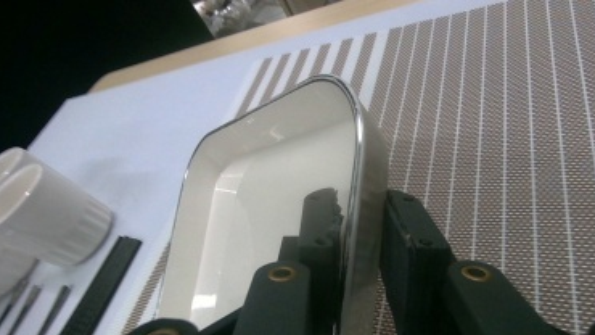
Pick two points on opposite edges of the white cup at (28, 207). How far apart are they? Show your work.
True size ≈ 7.9 cm
Opposite edges: (14, 174), (52, 263)
Apparent size = sqrt((52 - 14)^2 + (263 - 174)^2) = 97 px
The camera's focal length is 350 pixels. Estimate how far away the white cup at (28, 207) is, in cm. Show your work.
Depth = focal length * true size / apparent size = 350 * 7.9 / 97 = 28.5 cm
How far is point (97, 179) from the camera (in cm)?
37.3
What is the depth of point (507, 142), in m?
0.19
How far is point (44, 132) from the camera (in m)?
0.54
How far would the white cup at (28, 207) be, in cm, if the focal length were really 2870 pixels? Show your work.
Depth = focal length * true size / apparent size = 2870 * 7.9 / 97 = 233.7 cm
